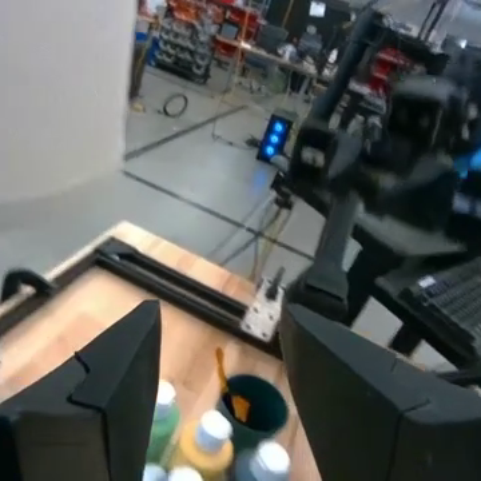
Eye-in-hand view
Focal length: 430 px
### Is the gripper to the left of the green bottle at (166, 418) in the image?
No.

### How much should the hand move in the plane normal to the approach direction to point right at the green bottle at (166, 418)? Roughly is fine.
It's 3 centimeters left and 22 centimeters down in the gripper's frame.

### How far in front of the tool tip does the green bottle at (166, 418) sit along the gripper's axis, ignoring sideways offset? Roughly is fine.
It's 21 centimeters.

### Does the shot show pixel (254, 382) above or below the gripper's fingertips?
Pixel (254, 382) appears below the gripper's fingertips in the shot.

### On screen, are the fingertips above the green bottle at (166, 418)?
Yes.

